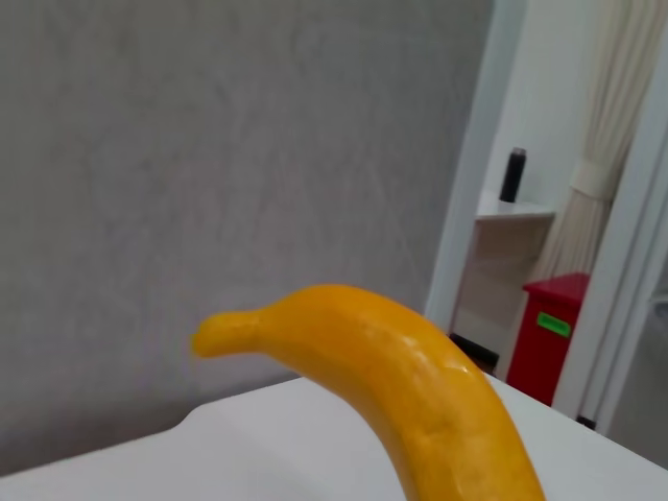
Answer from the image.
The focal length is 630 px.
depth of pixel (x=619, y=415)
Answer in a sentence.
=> The distance between the lens and pixel (x=619, y=415) is 181.5 cm.
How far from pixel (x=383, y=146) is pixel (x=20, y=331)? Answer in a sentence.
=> Between pixel (x=20, y=331) and pixel (x=383, y=146), the distance is 39.5 cm.
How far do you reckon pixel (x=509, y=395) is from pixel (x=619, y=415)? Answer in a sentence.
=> A string stretched from pixel (x=509, y=395) to pixel (x=619, y=415) would measure 124.0 cm.
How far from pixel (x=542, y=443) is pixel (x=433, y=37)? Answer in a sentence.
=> From pixel (x=433, y=37) to pixel (x=542, y=443) it is 44.0 cm.
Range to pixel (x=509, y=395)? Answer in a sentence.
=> The camera is separated from pixel (x=509, y=395) by 77.1 cm.
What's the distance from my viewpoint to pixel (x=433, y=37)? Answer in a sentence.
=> By my estimate, pixel (x=433, y=37) is 67.1 cm from the camera.
